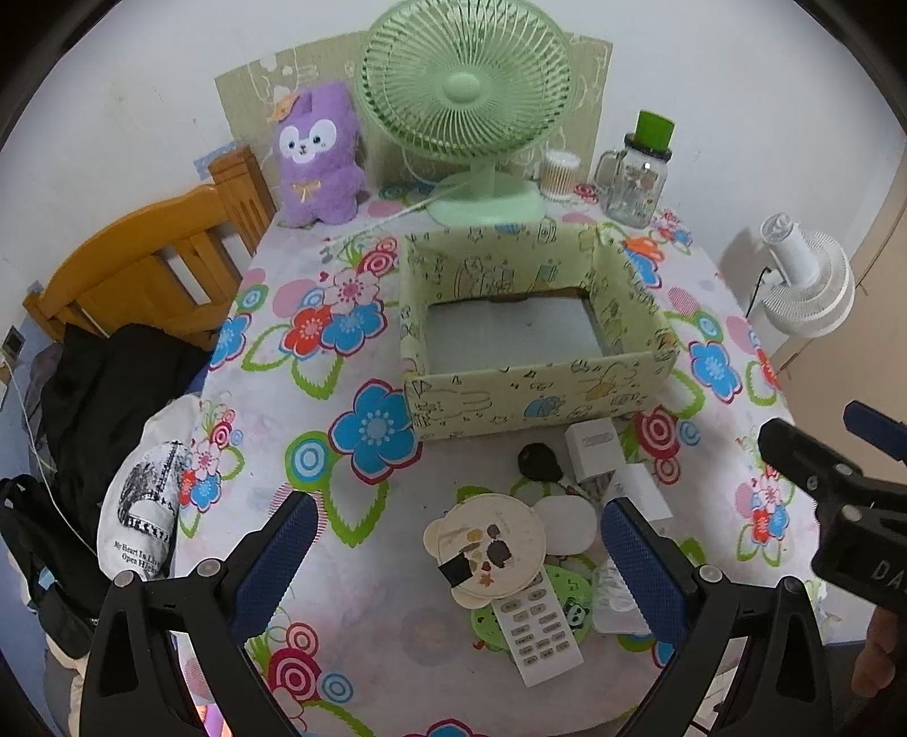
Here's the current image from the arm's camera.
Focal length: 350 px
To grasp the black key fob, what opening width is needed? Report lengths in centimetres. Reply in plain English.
The black key fob has a width of 3.4 centimetres.
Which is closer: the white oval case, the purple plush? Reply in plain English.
Of the white oval case and the purple plush, the lower depth value goes to the white oval case.
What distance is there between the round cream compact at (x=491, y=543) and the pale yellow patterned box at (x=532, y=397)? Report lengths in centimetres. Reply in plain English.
From the round cream compact to the pale yellow patterned box it is 10.2 centimetres.
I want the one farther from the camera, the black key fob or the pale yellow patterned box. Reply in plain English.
Out of the black key fob and the pale yellow patterned box, the one further from the camera is the black key fob.
